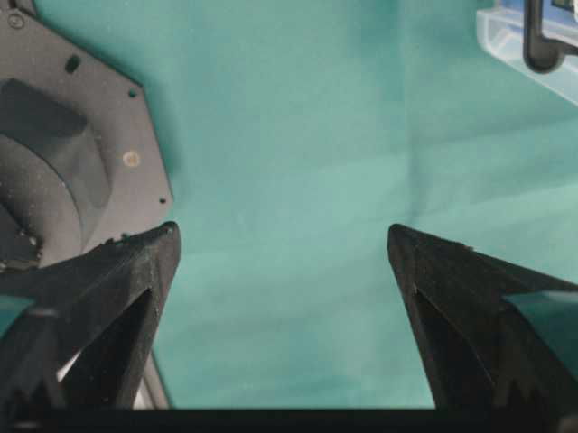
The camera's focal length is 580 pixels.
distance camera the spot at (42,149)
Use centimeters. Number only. 36.3
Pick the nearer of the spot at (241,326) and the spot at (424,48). spot at (424,48)
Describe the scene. Two dark gripper fingers reach over a slightly wrinkled teal-green surface. A grey plate with holes and a raised, rounded dark part sits at the left. At the top right corner, part of a clear or pale plastic object with a black piece is visible.
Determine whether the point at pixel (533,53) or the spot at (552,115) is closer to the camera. point at pixel (533,53)
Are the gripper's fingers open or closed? Open, with nothing between them
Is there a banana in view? No, there is no banana in view.
